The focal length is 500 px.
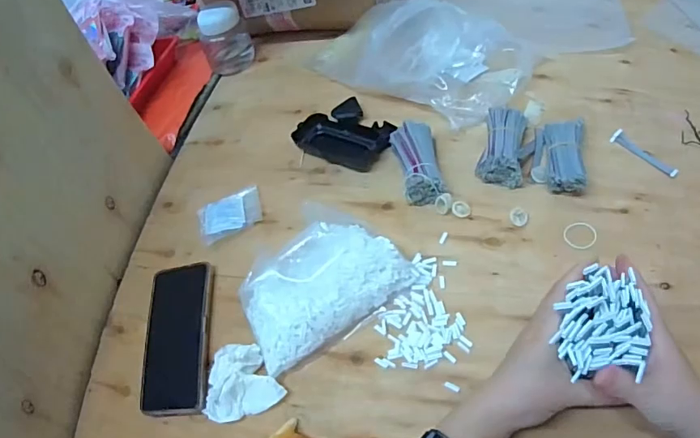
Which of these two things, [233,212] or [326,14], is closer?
[233,212]

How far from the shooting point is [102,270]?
1.788 feet

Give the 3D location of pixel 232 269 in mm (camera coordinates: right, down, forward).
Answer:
(-132, 54, 545)

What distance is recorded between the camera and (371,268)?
1.498 ft

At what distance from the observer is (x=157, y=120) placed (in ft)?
2.326

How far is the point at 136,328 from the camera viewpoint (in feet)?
1.693

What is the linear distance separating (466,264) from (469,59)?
0.276 m

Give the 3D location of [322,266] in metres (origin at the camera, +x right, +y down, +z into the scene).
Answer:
(-0.026, 0.043, 0.456)

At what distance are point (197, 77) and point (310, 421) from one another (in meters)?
0.566

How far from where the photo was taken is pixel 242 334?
0.499m

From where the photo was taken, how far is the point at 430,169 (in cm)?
50.6

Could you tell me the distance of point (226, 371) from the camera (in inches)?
17.43

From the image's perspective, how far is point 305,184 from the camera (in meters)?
0.580

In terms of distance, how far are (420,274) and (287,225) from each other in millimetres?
165

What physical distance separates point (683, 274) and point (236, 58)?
2.283 ft

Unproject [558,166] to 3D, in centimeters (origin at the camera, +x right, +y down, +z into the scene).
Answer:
(21.1, -5.5, 47.5)

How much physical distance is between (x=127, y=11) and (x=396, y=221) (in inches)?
23.36

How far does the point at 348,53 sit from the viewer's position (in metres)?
0.689

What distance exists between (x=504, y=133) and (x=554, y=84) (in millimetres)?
144
